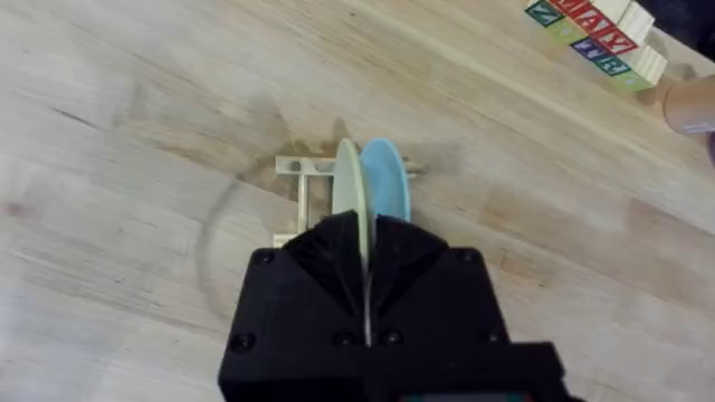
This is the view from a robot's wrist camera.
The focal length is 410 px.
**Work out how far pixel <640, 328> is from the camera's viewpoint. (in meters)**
0.455

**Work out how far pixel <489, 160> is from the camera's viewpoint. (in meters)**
0.406

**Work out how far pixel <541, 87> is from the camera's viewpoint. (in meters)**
0.415

